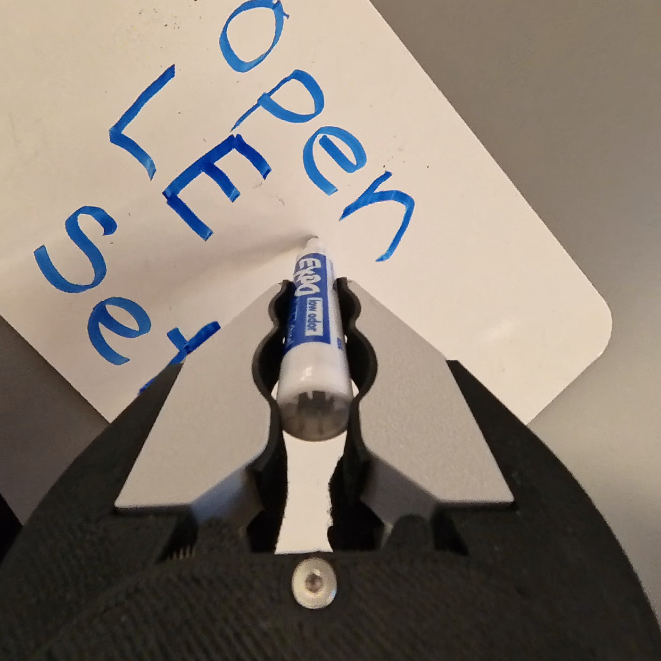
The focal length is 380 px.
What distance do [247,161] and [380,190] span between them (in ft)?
0.22

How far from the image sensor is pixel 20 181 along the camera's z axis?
168mm

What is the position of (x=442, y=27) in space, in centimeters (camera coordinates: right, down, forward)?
(5.6, -15.3, 18.8)

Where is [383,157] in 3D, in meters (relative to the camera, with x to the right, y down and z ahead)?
(0.026, -0.087, 0.189)

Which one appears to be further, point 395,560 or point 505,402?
point 505,402

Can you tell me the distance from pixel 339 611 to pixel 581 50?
26.9 centimetres

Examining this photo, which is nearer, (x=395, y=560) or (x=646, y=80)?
(x=395, y=560)

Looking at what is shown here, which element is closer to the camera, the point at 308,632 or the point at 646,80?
the point at 308,632

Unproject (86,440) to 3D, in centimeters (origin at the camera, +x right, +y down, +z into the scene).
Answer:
(-11.8, 5.3, 18.2)

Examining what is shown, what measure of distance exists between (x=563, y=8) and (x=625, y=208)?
0.356ft

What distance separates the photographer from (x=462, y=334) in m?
0.20

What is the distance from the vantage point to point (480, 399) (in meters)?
0.09

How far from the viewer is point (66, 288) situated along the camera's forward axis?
17.4 cm

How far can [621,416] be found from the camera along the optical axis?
8.61 inches

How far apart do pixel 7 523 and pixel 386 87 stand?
84.3cm

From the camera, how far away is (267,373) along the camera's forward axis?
102 millimetres

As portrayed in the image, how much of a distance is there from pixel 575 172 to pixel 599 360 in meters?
0.10

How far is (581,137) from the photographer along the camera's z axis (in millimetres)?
202

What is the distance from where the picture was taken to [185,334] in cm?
18.3

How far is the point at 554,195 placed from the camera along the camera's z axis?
203mm
